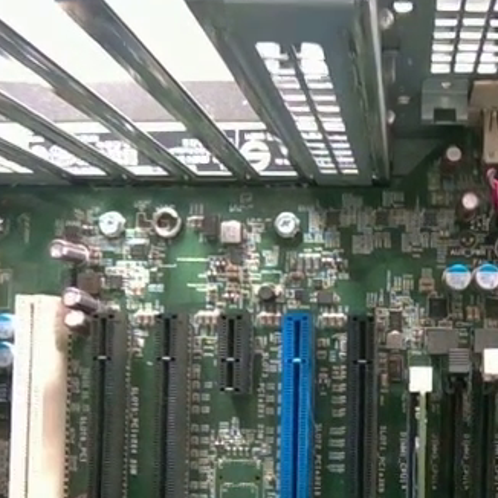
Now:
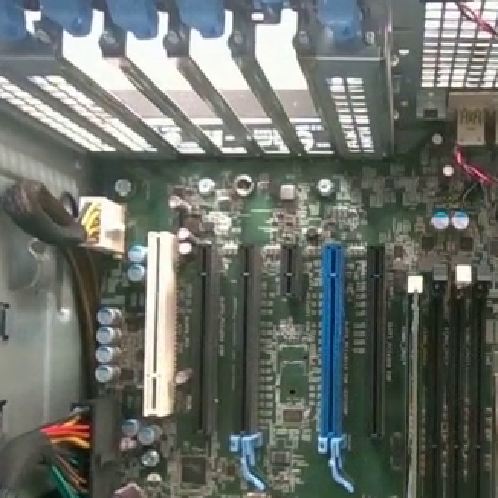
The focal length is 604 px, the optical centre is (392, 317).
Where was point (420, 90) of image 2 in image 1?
[429, 79]
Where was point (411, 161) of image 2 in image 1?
[414, 186]
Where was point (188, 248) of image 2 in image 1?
[80, 318]
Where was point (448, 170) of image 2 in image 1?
[469, 200]
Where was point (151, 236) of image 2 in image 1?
[22, 301]
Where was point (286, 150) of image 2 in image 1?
[226, 170]
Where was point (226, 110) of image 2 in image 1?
[105, 110]
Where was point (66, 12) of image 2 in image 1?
out of view
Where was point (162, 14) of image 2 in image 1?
out of view
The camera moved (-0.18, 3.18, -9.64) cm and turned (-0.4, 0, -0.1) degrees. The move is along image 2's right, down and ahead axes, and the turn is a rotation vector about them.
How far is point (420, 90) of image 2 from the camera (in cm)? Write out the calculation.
Same point in image 1: (429, 79)
Lens distortion: small
With the camera's turn undone = (429, 79) rotated by (0.4, 0, 0.1) degrees = (430, 74)
Disparity in y = 74 − 90 = -16 px
Pixels from centre = 74 − 317 = -243 px
Depth = (focal length × move down − pixels from centre × move ahead) ÷ disparity = (604 × 3.18 − (-243) × (-9.64)) ÷ (-16) = (1920.72 − 2342.52) ÷ (-16) = -421.8 ÷ (-16) = 26.4 cm
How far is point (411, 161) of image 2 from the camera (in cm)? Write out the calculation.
Same point in image 1: (414, 186)
Lens distortion: small
With the camera's turn undone = (414, 186) rotated by (0.4, 0, 0.1) degrees = (414, 182)
Disparity in y = 182 − 161 = 21 px
Pixels from centre = 182 − 317 = -135 px
Depth = (focal length × move down − pixels from centre × move ahead) ÷ disparity = (604 × 3.18 − (-135) × (-9.64)) ÷ 21 = (1920.72 − 1301.4) ÷ 21 = 619.32 ÷ 21 = 29.5 cm
